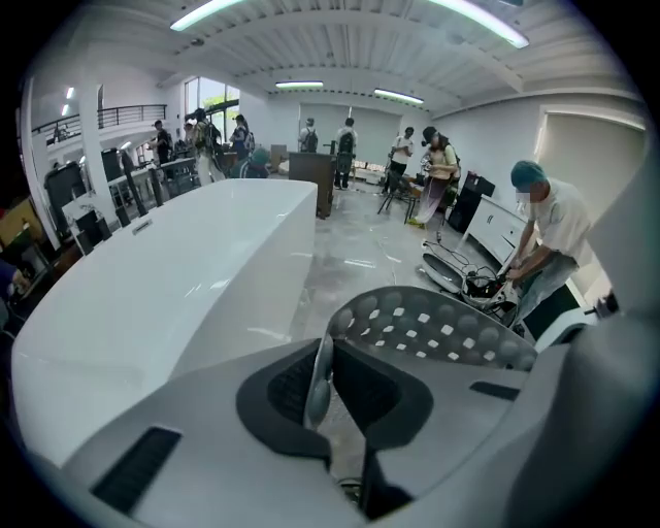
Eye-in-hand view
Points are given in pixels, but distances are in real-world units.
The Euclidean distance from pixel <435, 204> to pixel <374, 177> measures 3.66 metres.
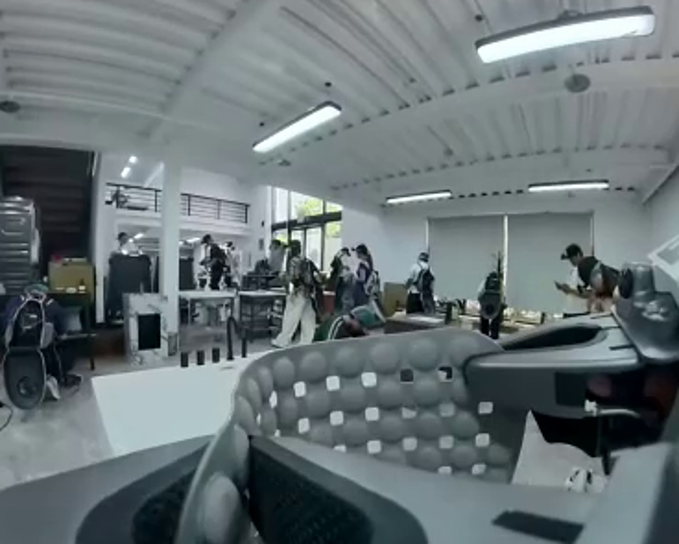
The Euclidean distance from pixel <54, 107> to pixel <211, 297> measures 3.02 metres.
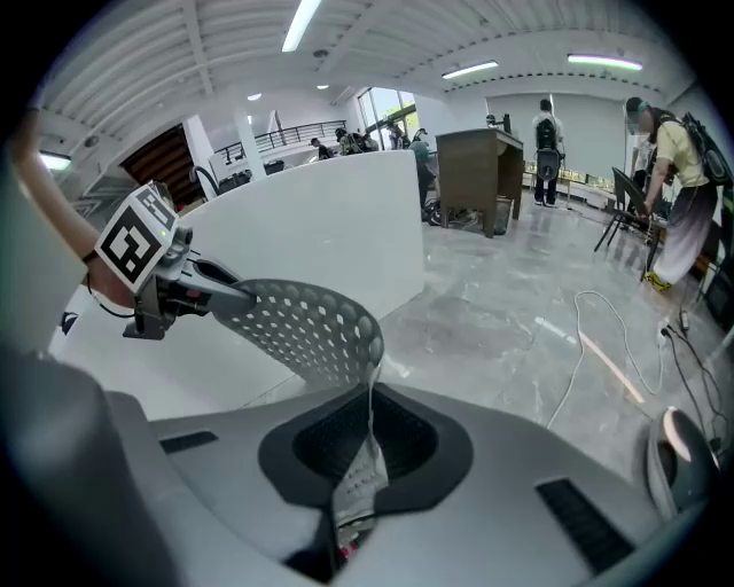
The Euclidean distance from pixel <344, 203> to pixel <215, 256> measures 0.34 metres.
